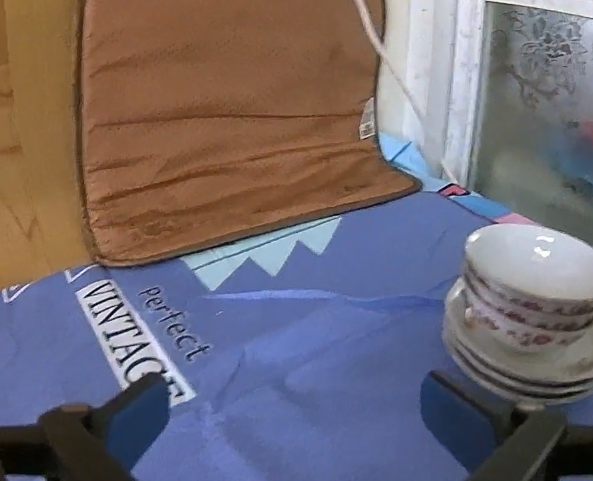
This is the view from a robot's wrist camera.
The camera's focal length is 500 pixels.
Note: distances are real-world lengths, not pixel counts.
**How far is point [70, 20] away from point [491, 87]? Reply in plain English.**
508 millimeters or so.

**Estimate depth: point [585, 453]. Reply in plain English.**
It's about 79 millimeters away.

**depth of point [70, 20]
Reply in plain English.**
379 millimeters or so.

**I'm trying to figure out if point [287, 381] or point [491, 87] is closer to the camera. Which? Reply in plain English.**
That's point [287, 381].

